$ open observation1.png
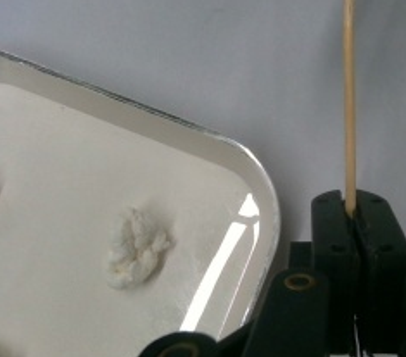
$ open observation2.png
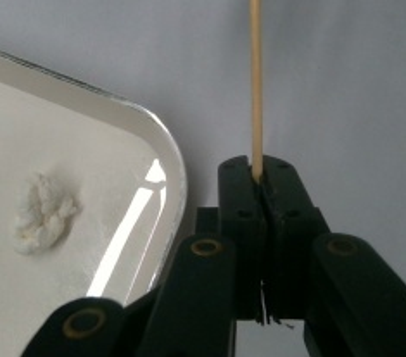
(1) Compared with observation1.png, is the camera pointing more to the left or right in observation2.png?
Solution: Right
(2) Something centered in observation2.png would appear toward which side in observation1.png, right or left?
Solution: Right
